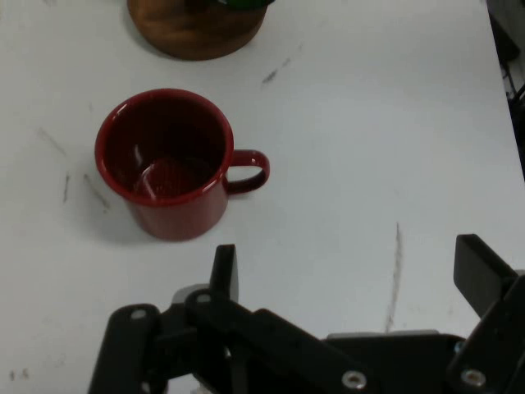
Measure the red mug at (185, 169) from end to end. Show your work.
True span ≈ 12.2 cm
Endpoints: (127, 99), (222, 214)
Apparent span = √((222 - 127)² + (214 - 99)²) = 149 px
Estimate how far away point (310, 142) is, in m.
0.477
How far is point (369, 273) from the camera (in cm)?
42.6
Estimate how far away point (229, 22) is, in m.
0.519
